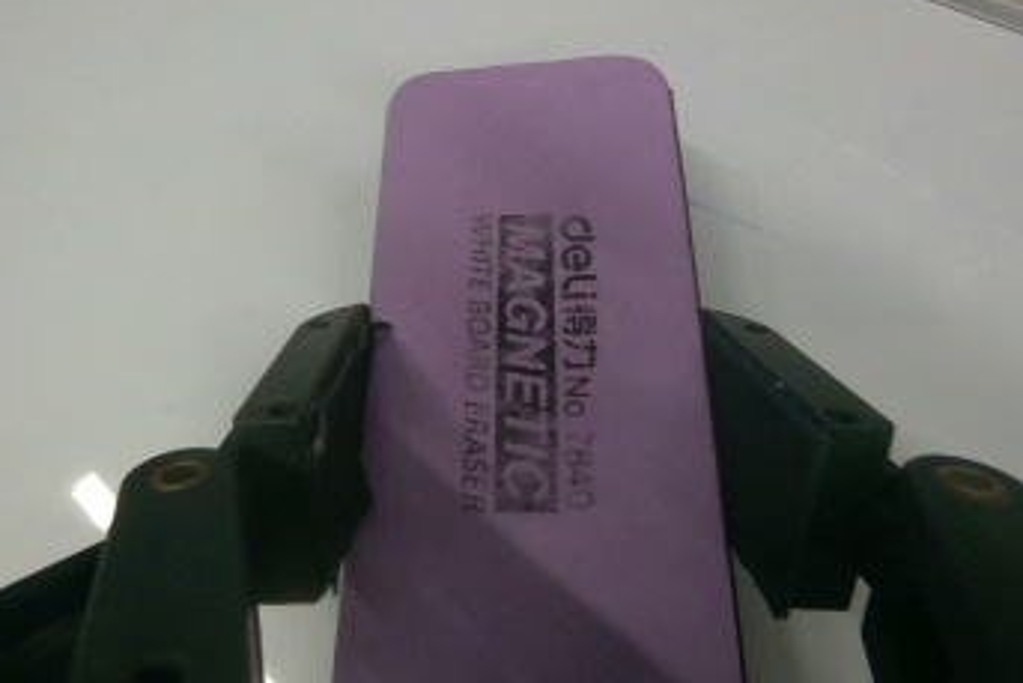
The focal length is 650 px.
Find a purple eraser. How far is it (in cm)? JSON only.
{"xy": [538, 565], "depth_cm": 7.7}
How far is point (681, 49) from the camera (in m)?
0.15
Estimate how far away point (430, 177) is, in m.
0.10
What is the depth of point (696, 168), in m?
0.14
